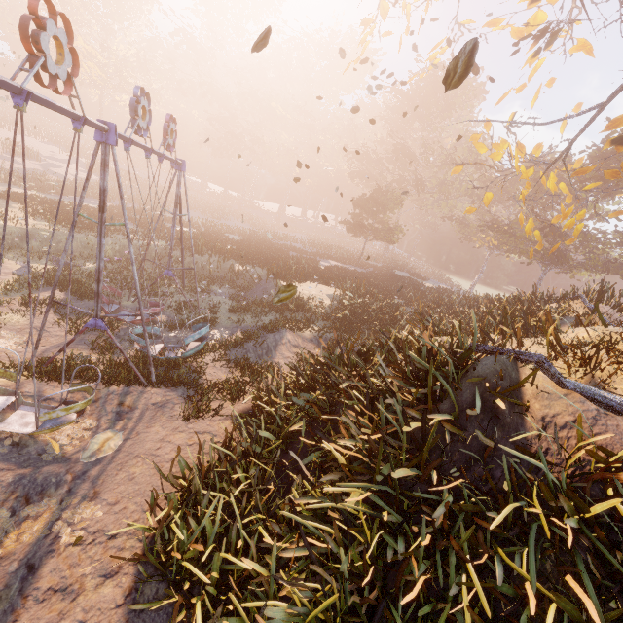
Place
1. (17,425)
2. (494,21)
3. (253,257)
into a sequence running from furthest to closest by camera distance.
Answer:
(253,257), (494,21), (17,425)

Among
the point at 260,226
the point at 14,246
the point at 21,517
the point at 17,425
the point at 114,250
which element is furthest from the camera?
the point at 260,226

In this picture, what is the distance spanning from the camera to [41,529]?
16.2 feet

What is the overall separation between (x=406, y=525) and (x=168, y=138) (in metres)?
11.8

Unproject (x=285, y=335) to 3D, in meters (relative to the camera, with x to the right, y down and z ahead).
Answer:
(-1.14, 1.06, 13.79)

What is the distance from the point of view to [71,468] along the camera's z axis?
5953 mm

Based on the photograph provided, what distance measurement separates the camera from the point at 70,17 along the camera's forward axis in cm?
4703

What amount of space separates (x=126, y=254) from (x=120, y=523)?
18.4m

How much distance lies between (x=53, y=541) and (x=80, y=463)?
154cm

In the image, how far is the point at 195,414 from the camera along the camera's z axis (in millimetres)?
7797

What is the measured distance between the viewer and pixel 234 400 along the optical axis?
848 centimetres

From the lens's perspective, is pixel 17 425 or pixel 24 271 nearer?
pixel 17 425

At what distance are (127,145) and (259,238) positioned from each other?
103ft

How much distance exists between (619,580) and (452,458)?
1.75 meters

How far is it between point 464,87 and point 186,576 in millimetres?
52305

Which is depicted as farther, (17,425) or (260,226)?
(260,226)

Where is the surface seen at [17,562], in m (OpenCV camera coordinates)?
(-4.26, 3.62, 4.50)

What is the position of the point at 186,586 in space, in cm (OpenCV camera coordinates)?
(-166, 366, 414)

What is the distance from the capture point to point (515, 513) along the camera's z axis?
3.66m

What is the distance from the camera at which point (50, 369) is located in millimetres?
7766

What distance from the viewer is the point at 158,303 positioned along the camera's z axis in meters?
12.5

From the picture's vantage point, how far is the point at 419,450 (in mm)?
4340
